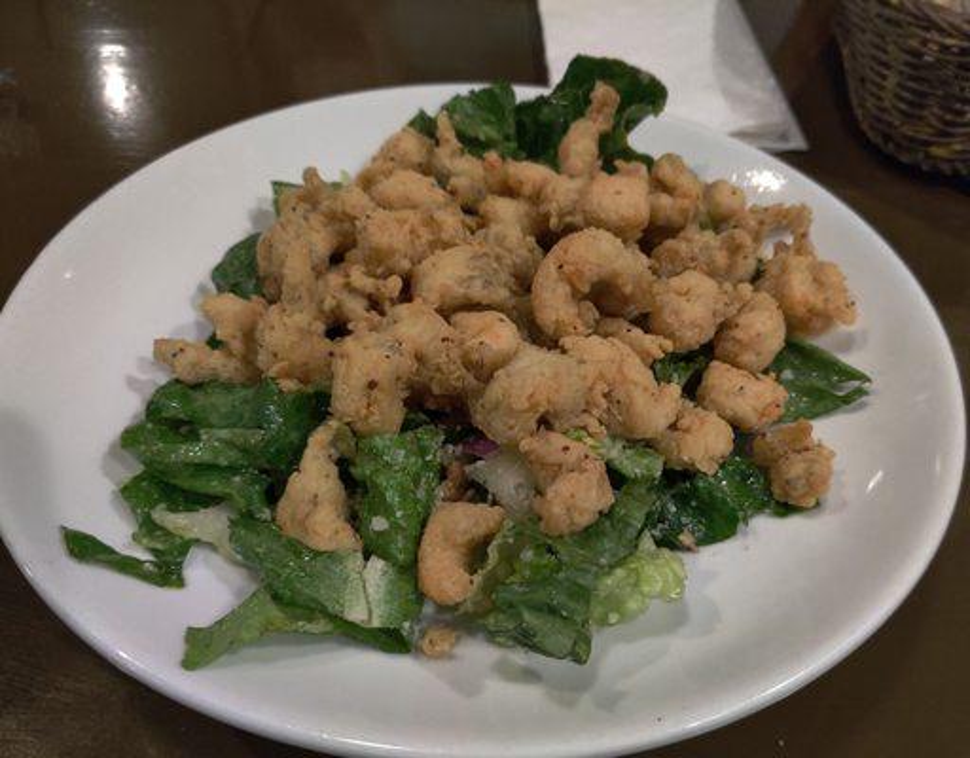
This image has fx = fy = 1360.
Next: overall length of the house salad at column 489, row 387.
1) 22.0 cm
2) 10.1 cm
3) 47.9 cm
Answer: 1
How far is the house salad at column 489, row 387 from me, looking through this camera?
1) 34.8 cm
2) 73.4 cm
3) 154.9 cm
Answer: 1
